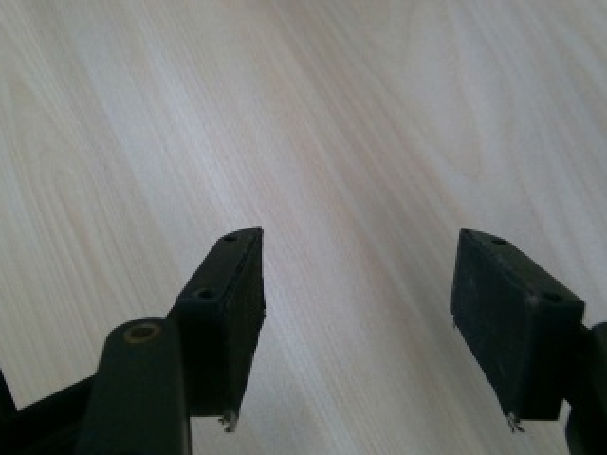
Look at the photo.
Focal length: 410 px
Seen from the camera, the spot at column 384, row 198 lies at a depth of 16.9 cm.
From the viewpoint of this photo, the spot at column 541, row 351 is 6.9 cm away.
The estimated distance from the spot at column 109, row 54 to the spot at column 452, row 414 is 21.9 cm.
